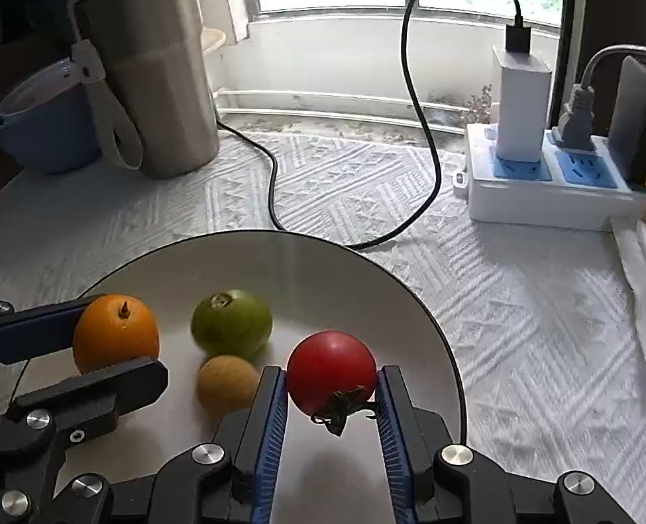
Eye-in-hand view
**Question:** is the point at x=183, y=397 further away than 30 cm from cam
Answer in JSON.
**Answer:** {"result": false}

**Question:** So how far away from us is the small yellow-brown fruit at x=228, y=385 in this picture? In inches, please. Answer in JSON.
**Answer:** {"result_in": 5.2}

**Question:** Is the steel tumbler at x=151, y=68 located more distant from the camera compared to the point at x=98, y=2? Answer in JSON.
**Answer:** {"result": true}

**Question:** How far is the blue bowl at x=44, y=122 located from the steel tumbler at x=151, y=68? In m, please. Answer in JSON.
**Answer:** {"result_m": 0.123}

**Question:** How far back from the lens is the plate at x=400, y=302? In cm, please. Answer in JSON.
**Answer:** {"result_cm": 15.1}

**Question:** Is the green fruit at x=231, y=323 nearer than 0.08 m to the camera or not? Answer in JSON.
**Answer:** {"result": false}

